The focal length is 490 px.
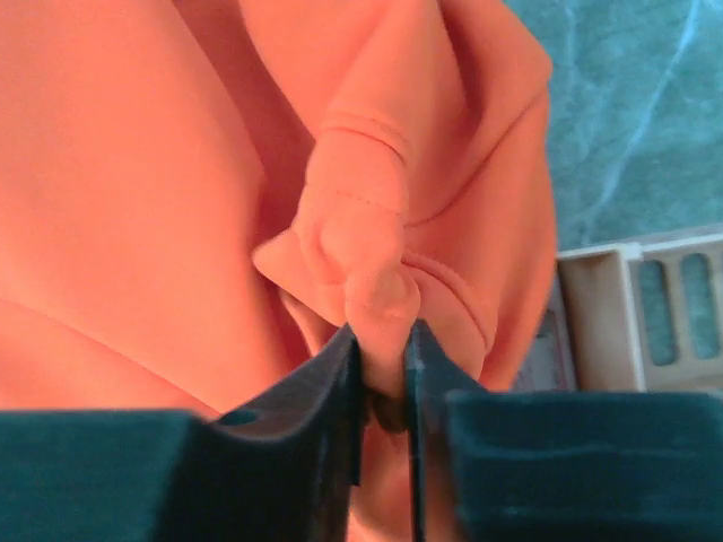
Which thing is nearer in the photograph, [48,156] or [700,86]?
[48,156]

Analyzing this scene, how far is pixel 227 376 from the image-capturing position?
18.8 centimetres

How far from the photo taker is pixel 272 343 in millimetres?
186

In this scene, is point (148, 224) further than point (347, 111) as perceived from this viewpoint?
Yes

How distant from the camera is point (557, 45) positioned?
10.27 inches

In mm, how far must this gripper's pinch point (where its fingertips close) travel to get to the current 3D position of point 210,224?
83

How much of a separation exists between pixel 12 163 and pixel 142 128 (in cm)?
5.4

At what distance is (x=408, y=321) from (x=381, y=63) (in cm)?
7.4

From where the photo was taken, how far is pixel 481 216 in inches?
6.36

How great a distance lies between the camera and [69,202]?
19.9 cm

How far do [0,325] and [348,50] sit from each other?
17.4 centimetres

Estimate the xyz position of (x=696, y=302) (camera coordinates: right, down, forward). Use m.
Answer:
(0.184, 0.017, 0.252)

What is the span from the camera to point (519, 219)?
0.536 feet

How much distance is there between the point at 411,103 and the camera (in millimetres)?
139

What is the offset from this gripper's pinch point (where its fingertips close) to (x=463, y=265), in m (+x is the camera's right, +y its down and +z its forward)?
(0.025, -0.020, 0.009)

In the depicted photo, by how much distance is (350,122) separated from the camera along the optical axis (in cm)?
13.4

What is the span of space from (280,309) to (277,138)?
72 millimetres

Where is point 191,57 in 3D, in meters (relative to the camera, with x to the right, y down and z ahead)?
(-0.064, -0.081, 0.191)

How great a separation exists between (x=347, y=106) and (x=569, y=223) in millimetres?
175

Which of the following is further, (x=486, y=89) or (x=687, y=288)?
(x=687, y=288)

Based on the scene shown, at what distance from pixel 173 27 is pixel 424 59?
0.342 ft

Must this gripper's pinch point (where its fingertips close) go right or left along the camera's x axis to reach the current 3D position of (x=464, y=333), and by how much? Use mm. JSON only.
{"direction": "right", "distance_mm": 22}

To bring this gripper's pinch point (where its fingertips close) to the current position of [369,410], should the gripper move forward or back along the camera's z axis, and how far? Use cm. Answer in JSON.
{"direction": "back", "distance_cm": 4.0}

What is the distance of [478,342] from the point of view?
0.146m

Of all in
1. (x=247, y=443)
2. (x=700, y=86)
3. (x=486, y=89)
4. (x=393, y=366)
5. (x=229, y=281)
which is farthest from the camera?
(x=700, y=86)

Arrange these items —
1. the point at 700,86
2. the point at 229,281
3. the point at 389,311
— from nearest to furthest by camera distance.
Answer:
the point at 389,311 < the point at 229,281 < the point at 700,86

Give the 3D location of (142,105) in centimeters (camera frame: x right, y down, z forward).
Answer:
(-8.2, -6.2, 19.2)
